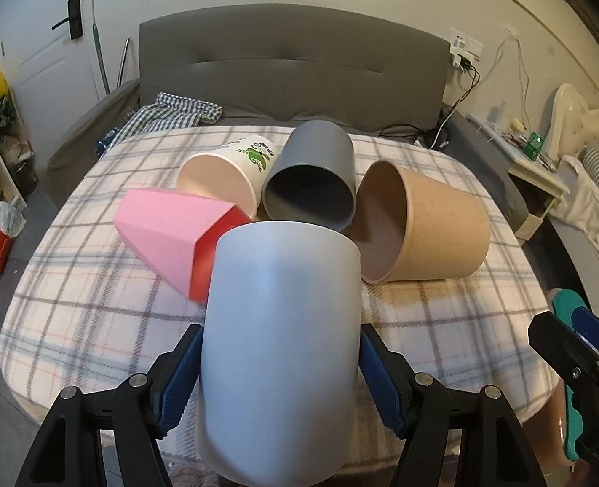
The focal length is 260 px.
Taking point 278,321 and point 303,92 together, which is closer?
point 278,321

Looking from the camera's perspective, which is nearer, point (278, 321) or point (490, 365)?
point (278, 321)

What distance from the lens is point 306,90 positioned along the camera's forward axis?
2.562ft

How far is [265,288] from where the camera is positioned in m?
0.09

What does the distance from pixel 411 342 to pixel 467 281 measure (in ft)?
0.31

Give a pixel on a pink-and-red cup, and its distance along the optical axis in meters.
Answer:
[176,238], 0.128 meters

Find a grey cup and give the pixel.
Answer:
[311,179]

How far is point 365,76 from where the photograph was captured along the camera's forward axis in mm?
737

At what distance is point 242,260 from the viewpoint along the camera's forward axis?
0.300 feet

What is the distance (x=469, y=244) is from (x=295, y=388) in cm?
15.0

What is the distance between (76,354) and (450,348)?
27.7 cm

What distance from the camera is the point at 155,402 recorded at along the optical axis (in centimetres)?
5.7

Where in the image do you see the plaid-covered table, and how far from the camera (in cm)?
(79, 293), 15.2 cm

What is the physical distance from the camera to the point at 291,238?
3.59 inches

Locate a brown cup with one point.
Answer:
(420, 226)

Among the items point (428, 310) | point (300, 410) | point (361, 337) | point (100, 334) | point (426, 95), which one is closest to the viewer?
point (300, 410)

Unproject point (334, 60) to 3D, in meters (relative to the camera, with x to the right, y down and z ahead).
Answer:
(0.129, -0.617, 0.707)

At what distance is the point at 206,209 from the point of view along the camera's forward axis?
0.14 meters

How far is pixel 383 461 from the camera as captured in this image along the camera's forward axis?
107mm

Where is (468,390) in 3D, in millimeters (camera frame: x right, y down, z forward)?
(127, 103, 137)

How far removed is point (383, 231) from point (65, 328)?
0.27 meters

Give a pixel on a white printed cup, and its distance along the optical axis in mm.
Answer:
(226, 171), 169 mm
